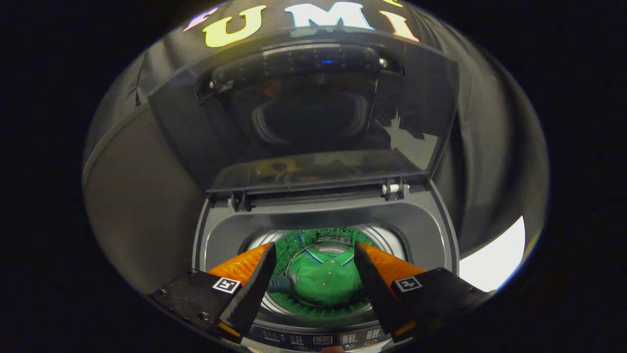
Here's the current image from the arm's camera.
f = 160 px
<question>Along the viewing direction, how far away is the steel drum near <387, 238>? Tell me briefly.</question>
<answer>From the viewpoint of this photo, the steel drum near <387, 238> is 239 mm away.</answer>
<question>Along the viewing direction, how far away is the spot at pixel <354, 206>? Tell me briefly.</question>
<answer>From the viewpoint of this photo, the spot at pixel <354, 206> is 209 mm away.</answer>
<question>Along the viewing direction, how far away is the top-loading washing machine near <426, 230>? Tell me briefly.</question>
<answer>From the viewpoint of this photo, the top-loading washing machine near <426, 230> is 184 mm away.</answer>
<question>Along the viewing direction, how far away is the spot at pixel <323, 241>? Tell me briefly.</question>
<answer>From the viewpoint of this photo, the spot at pixel <323, 241> is 250 mm away.</answer>
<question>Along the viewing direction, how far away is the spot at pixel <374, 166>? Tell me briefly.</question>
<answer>From the viewpoint of this photo, the spot at pixel <374, 166> is 189 mm away.</answer>
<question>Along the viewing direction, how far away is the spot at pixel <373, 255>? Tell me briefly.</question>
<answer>From the viewpoint of this photo, the spot at pixel <373, 255> is 113 mm away.</answer>
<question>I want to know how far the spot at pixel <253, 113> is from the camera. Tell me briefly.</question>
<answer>The distance between the lens and the spot at pixel <253, 113> is 127 mm.</answer>
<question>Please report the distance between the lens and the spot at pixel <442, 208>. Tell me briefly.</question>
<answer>From the viewpoint of this photo, the spot at pixel <442, 208> is 172 mm away.</answer>
